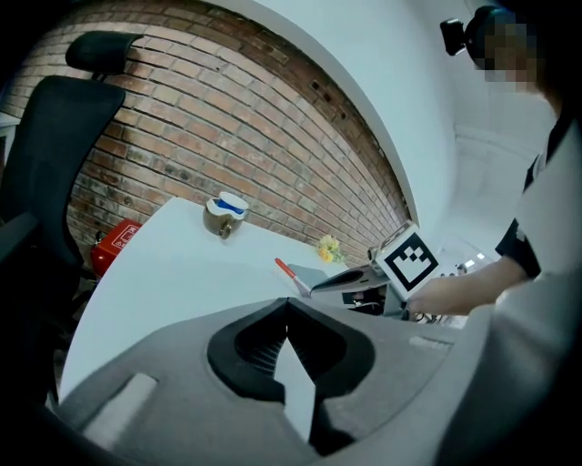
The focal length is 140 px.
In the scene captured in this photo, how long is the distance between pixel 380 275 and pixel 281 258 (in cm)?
27.3

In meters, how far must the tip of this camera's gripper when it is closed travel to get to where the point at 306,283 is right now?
0.226

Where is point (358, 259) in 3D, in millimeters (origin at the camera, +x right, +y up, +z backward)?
(662, -274, -1183)

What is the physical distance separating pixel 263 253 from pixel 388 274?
28.5 centimetres

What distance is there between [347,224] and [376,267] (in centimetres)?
77.5

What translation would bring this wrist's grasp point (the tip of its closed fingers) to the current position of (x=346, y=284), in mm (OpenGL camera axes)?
(82, -30, -85)

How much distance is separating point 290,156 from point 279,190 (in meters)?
0.155

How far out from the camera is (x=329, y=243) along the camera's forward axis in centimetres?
64.6

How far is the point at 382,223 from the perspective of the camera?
1067mm

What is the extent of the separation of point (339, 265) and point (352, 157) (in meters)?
0.572

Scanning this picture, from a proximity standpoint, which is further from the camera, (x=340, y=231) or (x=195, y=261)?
(x=340, y=231)

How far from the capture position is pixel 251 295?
212 mm

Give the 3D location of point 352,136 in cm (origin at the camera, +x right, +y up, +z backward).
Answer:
(33.3, 48.5, -58.8)

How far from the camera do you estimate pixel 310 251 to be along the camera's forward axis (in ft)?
1.920

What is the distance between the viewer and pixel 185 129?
344 millimetres

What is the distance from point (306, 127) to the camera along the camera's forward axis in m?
0.500

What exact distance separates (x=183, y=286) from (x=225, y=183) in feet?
1.426

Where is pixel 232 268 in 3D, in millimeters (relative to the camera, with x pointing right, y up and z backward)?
(-103, -72, -243)

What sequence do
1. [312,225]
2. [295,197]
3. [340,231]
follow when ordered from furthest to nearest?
1. [340,231]
2. [312,225]
3. [295,197]

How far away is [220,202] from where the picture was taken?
283 mm

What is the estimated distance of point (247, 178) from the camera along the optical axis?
51.6cm

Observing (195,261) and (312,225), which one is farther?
(312,225)

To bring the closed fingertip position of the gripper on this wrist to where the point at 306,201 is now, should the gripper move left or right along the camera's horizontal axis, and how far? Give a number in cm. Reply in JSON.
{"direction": "right", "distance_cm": 8.8}

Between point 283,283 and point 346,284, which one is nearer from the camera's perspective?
point 346,284

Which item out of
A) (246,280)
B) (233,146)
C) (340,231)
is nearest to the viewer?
(246,280)

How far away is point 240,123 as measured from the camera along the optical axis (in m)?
0.408

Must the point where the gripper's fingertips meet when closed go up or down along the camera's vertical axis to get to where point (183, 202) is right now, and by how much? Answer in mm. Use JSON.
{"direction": "up", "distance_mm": 133}
